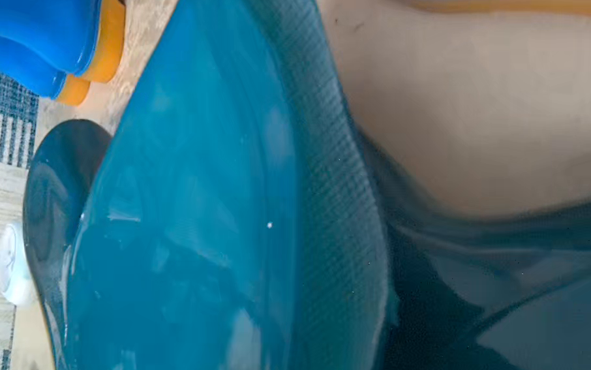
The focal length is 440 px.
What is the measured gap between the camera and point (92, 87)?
47.5 centimetres

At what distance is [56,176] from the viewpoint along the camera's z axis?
268 millimetres

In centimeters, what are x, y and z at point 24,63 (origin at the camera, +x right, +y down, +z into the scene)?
(-27.3, -11.3, 42.6)

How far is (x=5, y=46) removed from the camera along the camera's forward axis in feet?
1.324

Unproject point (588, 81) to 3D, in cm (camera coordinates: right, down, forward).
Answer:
(9.2, -2.9, 16.3)

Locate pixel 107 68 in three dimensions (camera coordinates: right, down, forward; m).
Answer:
(-0.189, -0.107, 0.433)

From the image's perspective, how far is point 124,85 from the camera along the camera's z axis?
1.379 feet

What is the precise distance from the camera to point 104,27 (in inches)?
16.69

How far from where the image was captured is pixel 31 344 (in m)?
0.484

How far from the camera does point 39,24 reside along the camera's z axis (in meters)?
0.381

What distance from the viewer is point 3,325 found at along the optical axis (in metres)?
0.574

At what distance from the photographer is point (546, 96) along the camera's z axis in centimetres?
17.1
